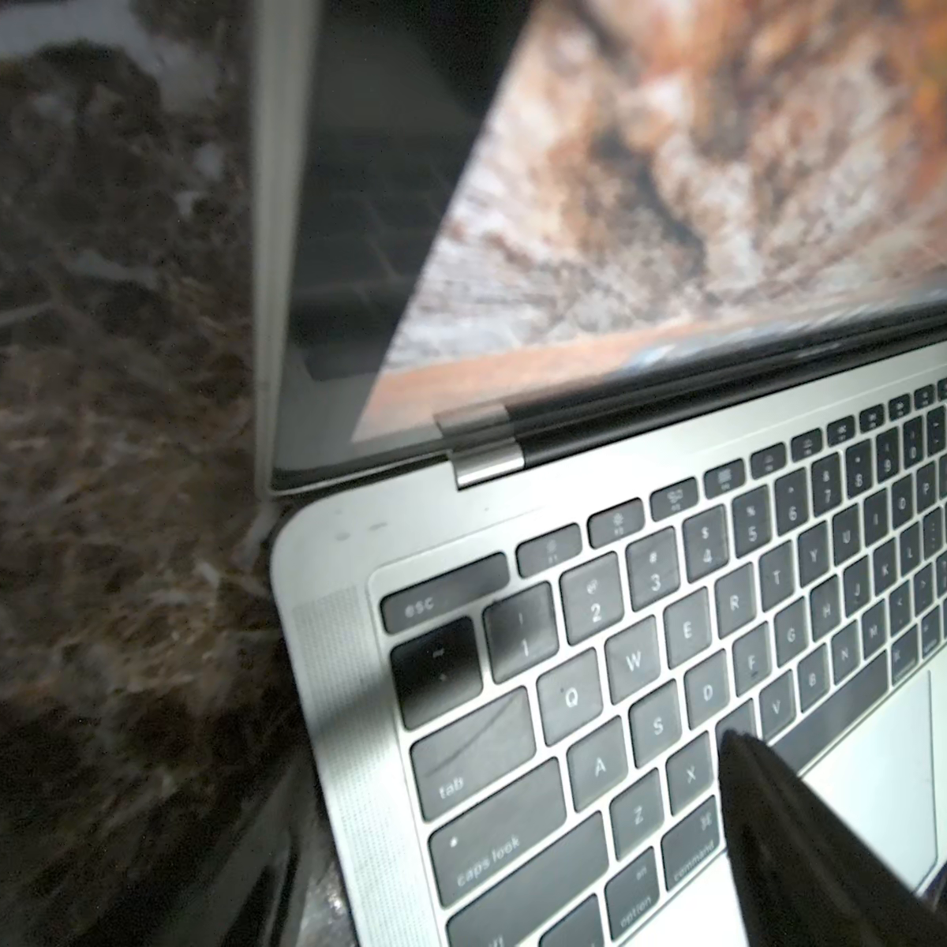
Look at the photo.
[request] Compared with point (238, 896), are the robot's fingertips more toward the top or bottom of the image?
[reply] top
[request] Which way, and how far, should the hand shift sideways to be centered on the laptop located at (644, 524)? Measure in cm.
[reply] 3.1 cm right
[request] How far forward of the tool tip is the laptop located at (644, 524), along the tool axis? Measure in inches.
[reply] 1.8 in
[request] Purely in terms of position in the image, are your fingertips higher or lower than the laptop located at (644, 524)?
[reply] lower
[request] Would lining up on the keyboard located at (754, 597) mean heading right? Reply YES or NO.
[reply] YES
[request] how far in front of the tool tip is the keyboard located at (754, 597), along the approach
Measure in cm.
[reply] 5.7 cm
